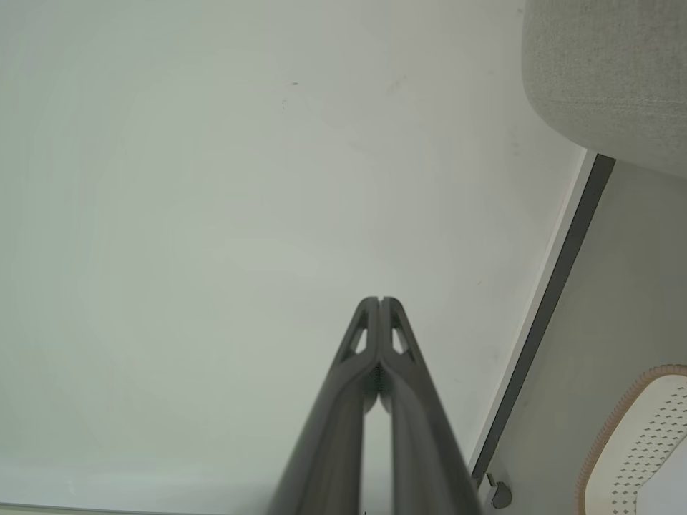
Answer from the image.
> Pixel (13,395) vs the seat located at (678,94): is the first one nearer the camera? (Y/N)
N.
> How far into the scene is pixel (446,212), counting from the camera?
Around 26.0 inches.
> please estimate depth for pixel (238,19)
22.2 inches, roughly.
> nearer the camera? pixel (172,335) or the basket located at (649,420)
Closer: the basket located at (649,420)
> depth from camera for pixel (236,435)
About 36.1 inches from the camera.
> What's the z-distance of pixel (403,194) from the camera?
Depth: 25.7 inches.
